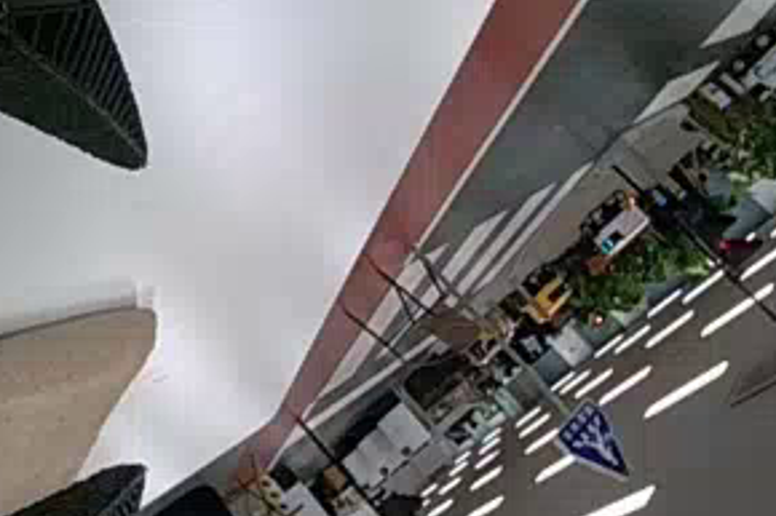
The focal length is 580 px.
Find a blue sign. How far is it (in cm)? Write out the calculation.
Pixel: (587, 439)
Edge pixels: (569, 417), (628, 475)
Apparent size = √((628 - 569)² + (475 - 417)²) = 83 px
Physical size ≈ 47.3 cm
Depth = focal length · physical size / apparent size = 580 · 47.3 / 83 = 330.5 cm
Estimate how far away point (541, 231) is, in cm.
684.8
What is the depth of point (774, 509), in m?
3.553
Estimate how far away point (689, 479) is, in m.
4.673
